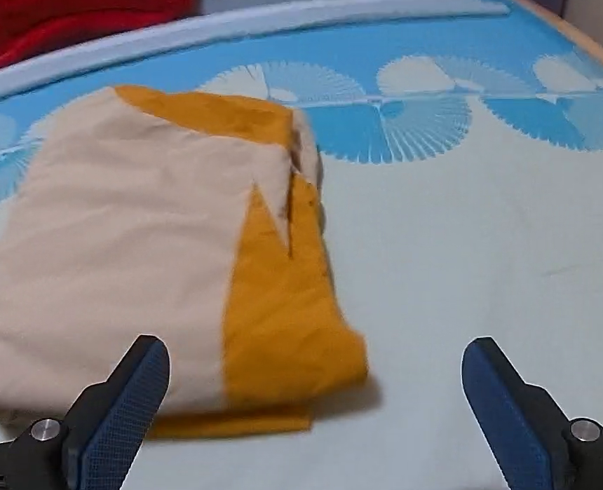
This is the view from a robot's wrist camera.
In this image, the depth of the folded garment at (x=116, y=252) is roughly 0.300 m.
The surface at (x=256, y=456) sits 0.254 m from the camera.
The photo places the surface at (x=415, y=467) at a depth of 0.242 m.
From the lens, the surface at (x=41, y=271) is about 0.287 m away.
From the viewpoint, the surface at (x=448, y=67) is farther than the surface at (x=442, y=118) by approximately 0.110 m.
